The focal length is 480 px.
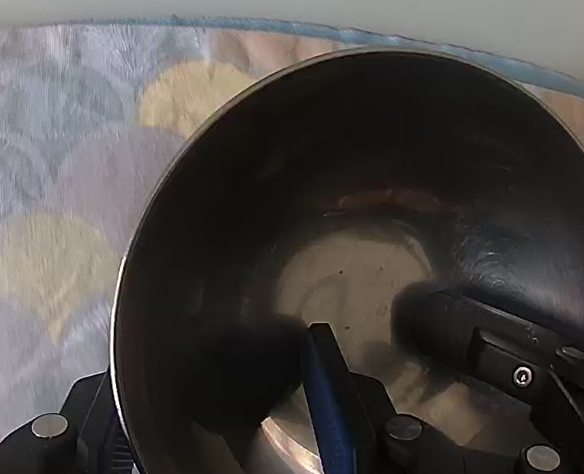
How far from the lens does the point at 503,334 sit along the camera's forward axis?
0.126 metres

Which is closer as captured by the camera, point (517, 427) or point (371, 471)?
point (371, 471)

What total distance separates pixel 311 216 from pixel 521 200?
0.226 feet

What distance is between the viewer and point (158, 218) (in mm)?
111

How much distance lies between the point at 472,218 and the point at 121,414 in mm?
119

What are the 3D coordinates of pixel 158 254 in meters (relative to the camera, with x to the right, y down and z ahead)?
(-0.033, 0.005, 0.113)

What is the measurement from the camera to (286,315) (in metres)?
0.143

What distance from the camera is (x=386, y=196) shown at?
0.485ft

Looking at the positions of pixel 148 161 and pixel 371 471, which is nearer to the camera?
pixel 371 471

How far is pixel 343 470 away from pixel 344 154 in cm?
8.7

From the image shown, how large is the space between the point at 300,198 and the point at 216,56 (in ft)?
0.256

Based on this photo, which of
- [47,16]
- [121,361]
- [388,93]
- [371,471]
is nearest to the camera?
[371,471]

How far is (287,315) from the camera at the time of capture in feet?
0.471

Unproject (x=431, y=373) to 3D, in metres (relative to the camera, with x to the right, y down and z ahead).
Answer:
(0.048, 0.046, 0.153)

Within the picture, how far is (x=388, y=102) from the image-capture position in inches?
5.06

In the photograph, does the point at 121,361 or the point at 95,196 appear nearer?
the point at 121,361

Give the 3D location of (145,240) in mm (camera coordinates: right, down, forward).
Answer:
(-34, 1, 108)

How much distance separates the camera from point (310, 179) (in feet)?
0.452

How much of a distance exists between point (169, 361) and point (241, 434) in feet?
0.102

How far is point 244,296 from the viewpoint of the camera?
138 millimetres

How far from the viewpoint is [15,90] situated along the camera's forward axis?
0.502ft

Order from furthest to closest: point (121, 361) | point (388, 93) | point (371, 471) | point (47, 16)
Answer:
point (47, 16), point (388, 93), point (121, 361), point (371, 471)

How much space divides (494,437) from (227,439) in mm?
86
